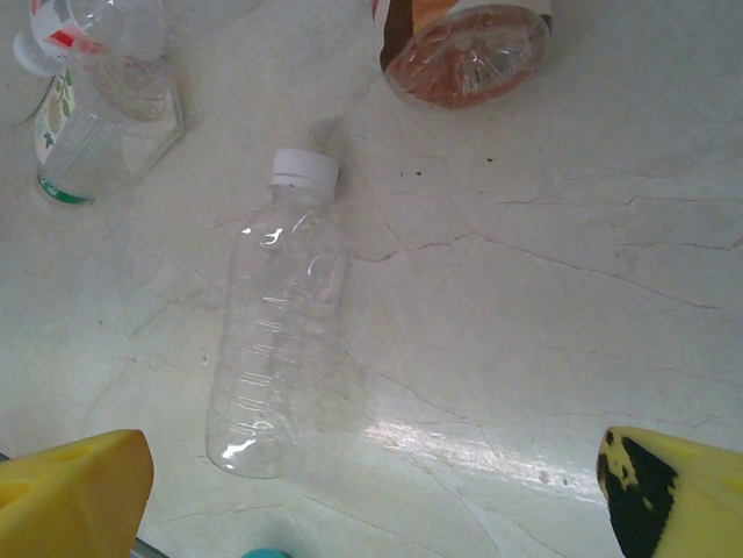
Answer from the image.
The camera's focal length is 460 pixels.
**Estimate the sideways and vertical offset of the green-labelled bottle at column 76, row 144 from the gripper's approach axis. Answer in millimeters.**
Move the gripper 174 mm left and 26 mm up.

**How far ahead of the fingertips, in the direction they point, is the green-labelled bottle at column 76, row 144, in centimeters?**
Approximately 20.6 cm.

